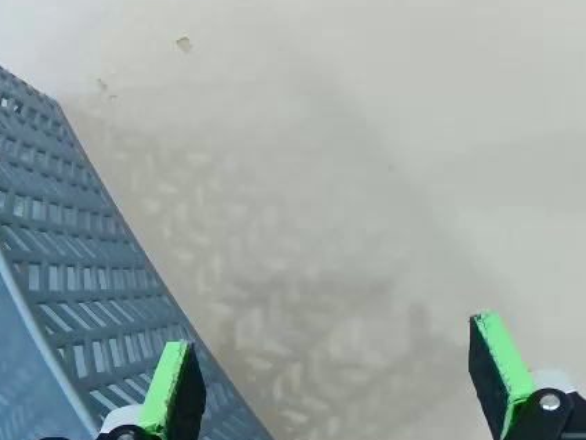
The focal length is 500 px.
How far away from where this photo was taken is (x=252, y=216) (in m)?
0.262

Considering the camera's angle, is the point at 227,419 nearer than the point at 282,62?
Yes

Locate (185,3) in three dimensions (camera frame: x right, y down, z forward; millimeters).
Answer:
(-68, -130, 282)

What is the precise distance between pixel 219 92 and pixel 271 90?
3.1 cm

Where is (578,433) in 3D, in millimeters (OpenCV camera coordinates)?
(57, 45, 84)

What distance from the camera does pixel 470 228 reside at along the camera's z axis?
238mm

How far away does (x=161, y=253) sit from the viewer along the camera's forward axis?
0.892 ft

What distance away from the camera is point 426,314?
240 mm

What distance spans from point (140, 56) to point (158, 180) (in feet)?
0.261

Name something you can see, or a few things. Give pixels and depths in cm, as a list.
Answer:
- bare tabletop (455, 101): 24.4 cm

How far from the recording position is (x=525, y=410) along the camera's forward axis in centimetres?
9.0

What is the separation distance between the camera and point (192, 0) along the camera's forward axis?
0.921 feet

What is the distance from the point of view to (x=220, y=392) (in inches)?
9.40

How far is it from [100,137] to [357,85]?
6.15 inches

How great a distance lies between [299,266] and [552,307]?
0.432 feet

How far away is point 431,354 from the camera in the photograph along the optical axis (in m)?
0.238

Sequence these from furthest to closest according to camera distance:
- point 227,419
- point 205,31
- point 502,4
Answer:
point 205,31, point 502,4, point 227,419

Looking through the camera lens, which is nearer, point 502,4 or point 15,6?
point 502,4
